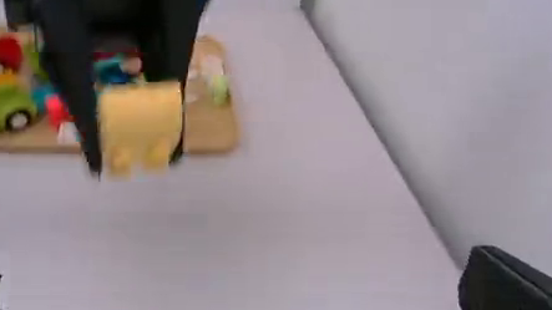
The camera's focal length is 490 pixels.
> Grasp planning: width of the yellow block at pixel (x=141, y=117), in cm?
around 3.4cm
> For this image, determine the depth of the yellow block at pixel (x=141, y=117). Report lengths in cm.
around 19.6cm
